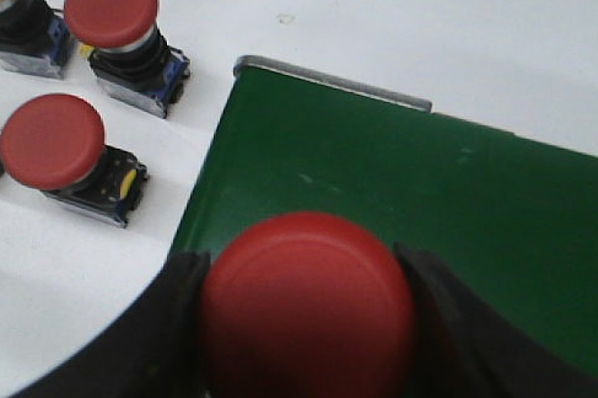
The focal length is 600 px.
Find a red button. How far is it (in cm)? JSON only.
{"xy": [53, 144], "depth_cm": 22.1}
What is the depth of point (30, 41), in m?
0.284
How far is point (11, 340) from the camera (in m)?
0.269
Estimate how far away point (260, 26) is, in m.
0.325
